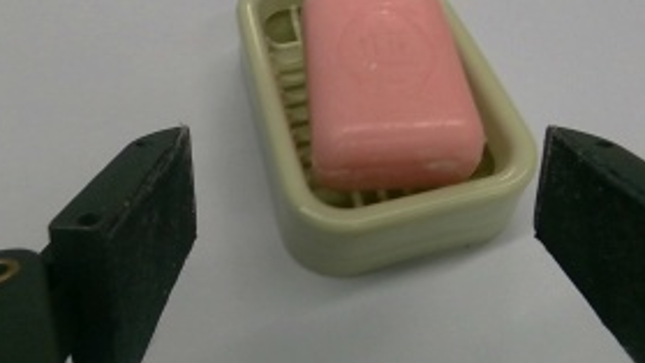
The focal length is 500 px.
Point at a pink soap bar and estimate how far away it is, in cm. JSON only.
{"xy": [398, 135], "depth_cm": 15.2}
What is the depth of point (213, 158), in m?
0.197
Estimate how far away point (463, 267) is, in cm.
17.0
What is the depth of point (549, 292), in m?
0.165
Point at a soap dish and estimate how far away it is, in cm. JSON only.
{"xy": [354, 232], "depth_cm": 14.8}
